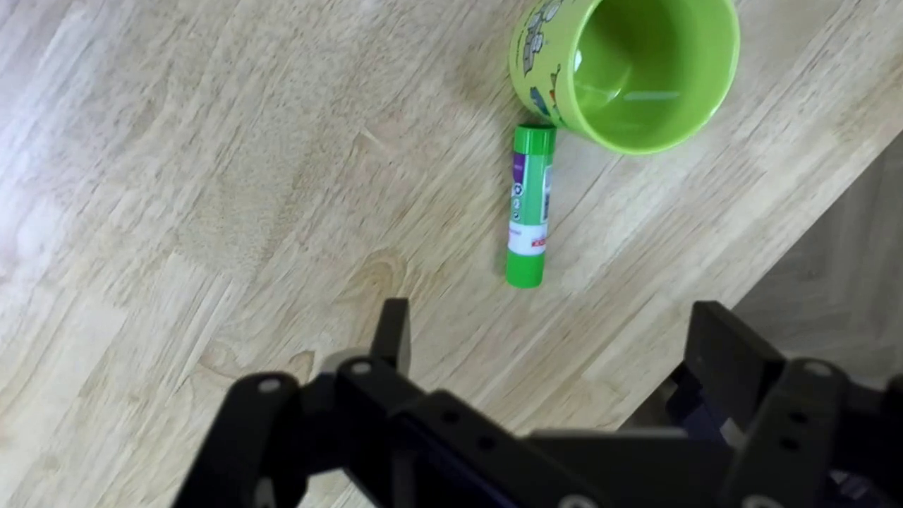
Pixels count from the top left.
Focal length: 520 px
**Question:** How broad is the glue stick, in inches? Format: JSON
**Answer:** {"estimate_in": 1.0}

**Question:** Please tell me the depth of the glue stick as seen from the camera. Measure in inches. Format: JSON
**Answer:** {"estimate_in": 13.0}

**Question:** Let me know the length of the glue stick. Measure in inches. Format: JSON
**Answer:** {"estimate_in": 4.2}

